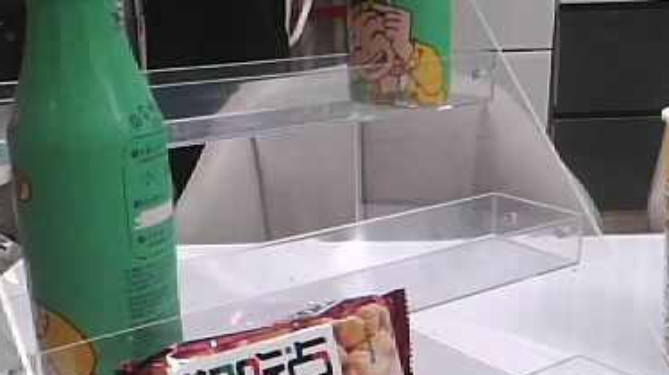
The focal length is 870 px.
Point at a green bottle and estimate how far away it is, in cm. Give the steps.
Location: (88, 129)
Opposite edges: (9, 147), (163, 128)
Size in the image = sqrt((163 - 9)^2 + (147 - 128)^2) = 155 px
True size: about 6.3 cm
Depth = focal length * true size / size in the image = 870 * 6.3 / 155 = 35.4 cm
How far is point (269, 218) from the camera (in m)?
1.093
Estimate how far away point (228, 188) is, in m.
1.038
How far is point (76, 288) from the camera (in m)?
0.370
